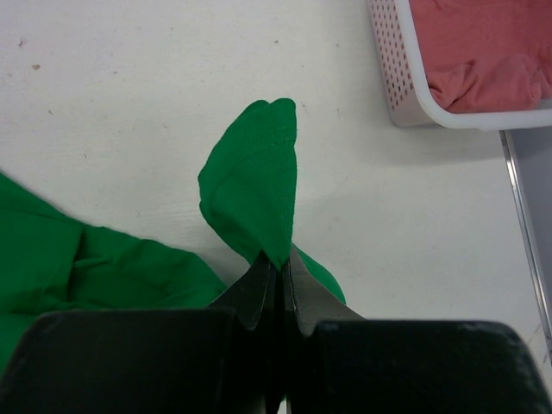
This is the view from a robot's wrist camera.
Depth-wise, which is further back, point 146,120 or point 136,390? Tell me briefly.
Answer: That would be point 146,120.
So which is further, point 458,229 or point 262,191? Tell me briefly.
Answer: That would be point 458,229.
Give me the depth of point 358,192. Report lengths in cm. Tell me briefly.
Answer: Roughly 39.0 cm.
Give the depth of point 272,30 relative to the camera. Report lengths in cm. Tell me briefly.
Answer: 39.0 cm, roughly.
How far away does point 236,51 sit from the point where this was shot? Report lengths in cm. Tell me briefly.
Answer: About 37.7 cm from the camera.
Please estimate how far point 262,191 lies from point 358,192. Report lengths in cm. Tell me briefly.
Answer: I'd say 27.4 cm.
